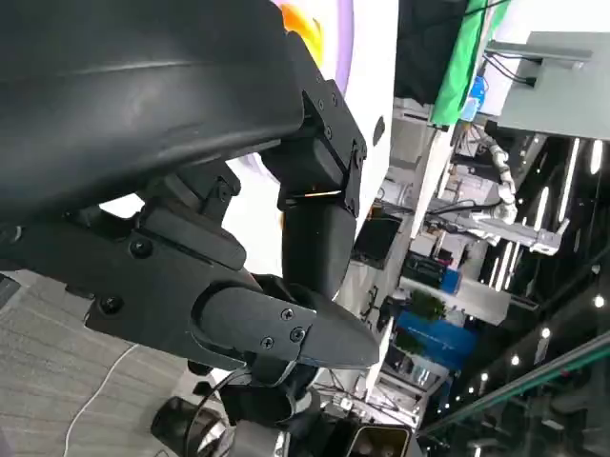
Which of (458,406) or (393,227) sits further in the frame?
(458,406)

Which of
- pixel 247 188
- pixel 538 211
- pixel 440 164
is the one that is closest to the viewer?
pixel 247 188

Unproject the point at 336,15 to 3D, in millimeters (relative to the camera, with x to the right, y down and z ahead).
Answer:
(26, -207, 358)

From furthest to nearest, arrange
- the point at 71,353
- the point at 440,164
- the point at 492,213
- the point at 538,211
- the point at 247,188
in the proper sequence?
the point at 538,211
the point at 492,213
the point at 440,164
the point at 71,353
the point at 247,188

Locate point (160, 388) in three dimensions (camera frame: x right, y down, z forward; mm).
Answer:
(-661, 708, 1649)

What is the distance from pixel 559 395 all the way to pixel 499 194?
2.566 metres

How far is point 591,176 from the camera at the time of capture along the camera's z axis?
170.95 inches

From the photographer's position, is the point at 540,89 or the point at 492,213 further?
the point at 492,213

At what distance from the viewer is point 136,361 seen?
1.453 meters

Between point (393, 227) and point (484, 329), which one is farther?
point (484, 329)

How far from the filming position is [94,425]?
1.339 metres

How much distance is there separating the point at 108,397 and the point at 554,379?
13.394 feet

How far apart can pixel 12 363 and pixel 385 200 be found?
1.948 m

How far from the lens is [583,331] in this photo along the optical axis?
3669 mm

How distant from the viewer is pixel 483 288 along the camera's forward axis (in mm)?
5047

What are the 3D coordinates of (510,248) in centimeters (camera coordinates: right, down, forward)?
(271.3, 24.6, 506.0)

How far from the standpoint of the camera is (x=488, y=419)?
14.982ft

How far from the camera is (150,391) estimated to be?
5.190 feet

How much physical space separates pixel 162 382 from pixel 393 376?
430.6 cm

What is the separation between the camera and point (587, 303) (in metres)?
3.633

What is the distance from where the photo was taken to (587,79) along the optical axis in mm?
1264

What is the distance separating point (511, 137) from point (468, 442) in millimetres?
4251

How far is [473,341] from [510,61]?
4.491m
